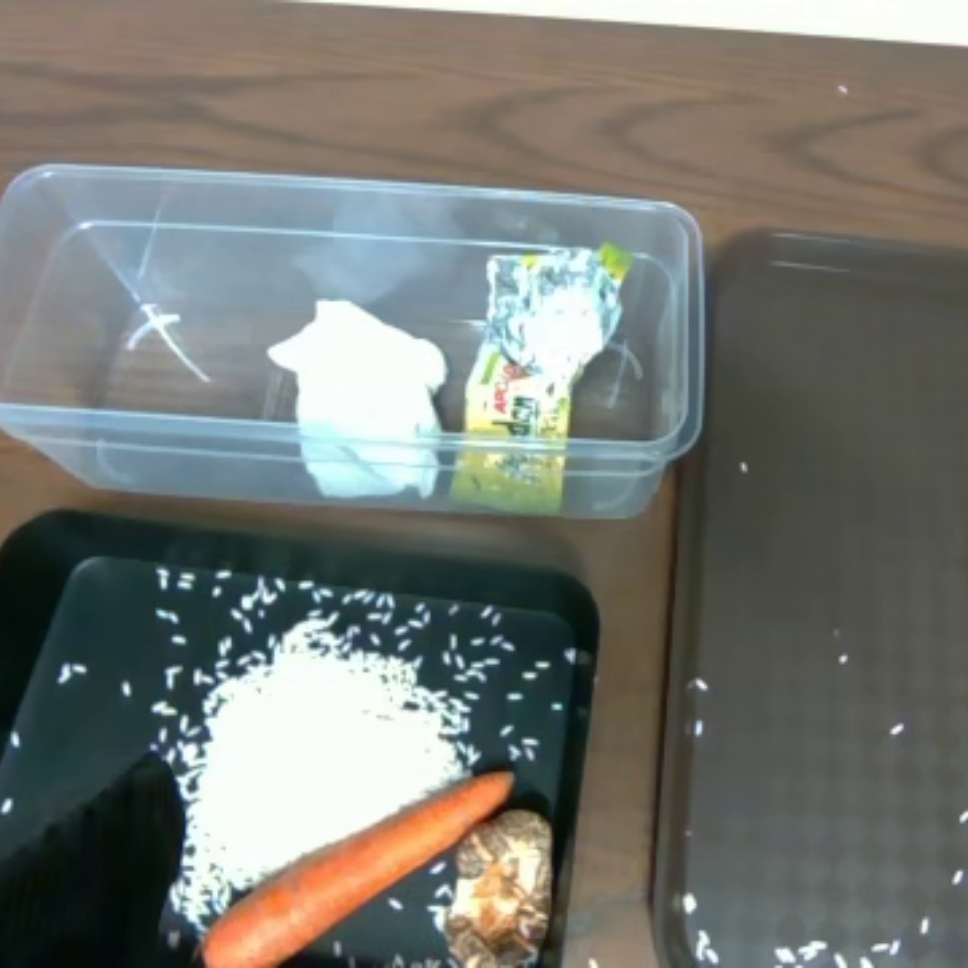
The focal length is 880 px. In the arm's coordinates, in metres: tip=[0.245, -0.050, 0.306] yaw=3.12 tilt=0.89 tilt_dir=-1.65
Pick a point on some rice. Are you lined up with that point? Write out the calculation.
Rice: at (310, 754)
Going straight down, the gripper lands at: (547, 860)
Error right in the image: about -0.106 m
Error up in the image: about 0.044 m
Image right, in the arm's axes = (cos(yaw), sin(yaw)) = (cos(3.12), sin(3.12)) = (-1.000, 0.022)
Image up, in the arm's axes = (-sin(yaw), cos(yaw)) = (-0.022, -1.000)
Move = error right * image right + error up * image up = -0.106 * (-1.000, 0.022) + 0.044 * (-0.022, -1.000) = (0.105, -0.046) m
Target = tip + move = (0.245, -0.050) + (0.105, -0.046) = (0.350, -0.096) m
Distance to move = sqrt(0.105^2 + (-0.046)^2) = 0.115 m
Lined up (within 0.02 m)? 0.115 >= 0.02, so no
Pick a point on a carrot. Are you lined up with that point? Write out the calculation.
Carrot: at (364, 861)
Going straight down, the gripper lands at: (547, 860)
Error right in the image: about -0.075 m
Error up in the image: about -0.002 m
Image right, in the arm's axes = (cos(yaw), sin(yaw)) = (cos(3.12), sin(3.12)) = (-1.000, 0.022)
Image up, in the arm's axes = (-sin(yaw), cos(yaw)) = (-0.022, -1.000)
Move = error right * image right + error up * image up = -0.075 * (-1.000, 0.022) + (-0.002) * (-0.022, -1.000) = (0.075, 0.000) m
Target = tip + move = (0.245, -0.050) + (0.075, 0.000) = (0.320, -0.050) m
Distance to move = sqrt(0.075^2 + 0.000^2) = 0.075 m
Lined up (within 0.02 m)? 0.075 >= 0.02, so no
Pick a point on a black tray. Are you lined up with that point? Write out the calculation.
Black tray: at (57, 646)
Going straight down, the gripper lands at: (547, 860)
Error right in the image: about -0.230 m
Error up in the image: about 0.089 m
Image right, in the arm's axes = (cos(yaw), sin(yaw)) = (cos(3.12), sin(3.12)) = (-1.000, 0.022)
Image up, in the arm's axes = (-sin(yaw), cos(yaw)) = (-0.022, -1.000)
Move = error right * image right + error up * image up = -0.230 * (-1.000, 0.022) + 0.089 * (-0.022, -1.000) = (0.228, -0.094) m
Target = tip + move = (0.245, -0.050) + (0.228, -0.094) = (0.473, -0.144) m
Distance to move = sqrt(0.228^2 + (-0.094)^2) = 0.247 m
Lined up (within 0.02 m)? 0.247 >= 0.02, so no
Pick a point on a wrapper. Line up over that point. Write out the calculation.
Wrapper: at (531, 364)
Going straight down, the gripper lands at: (547, 860)
Error right in the image: about -0.015 m
Error up in the image: about 0.223 m
Image right, in the arm's axes = (cos(yaw), sin(yaw)) = (cos(3.12), sin(3.12)) = (-1.000, 0.022)
Image up, in the arm's axes = (-sin(yaw), cos(yaw)) = (-0.022, -1.000)
Move = error right * image right + error up * image up = -0.015 * (-1.000, 0.022) + 0.223 * (-0.022, -1.000) = (0.010, -0.223) m
Target = tip + move = (0.245, -0.050) + (0.010, -0.223) = (0.255, -0.273) m
Distance to move = sqrt(0.010^2 + (-0.223)^2) = 0.223 m
Already lined up (within 0.02 m)? 0.223 >= 0.02, so no
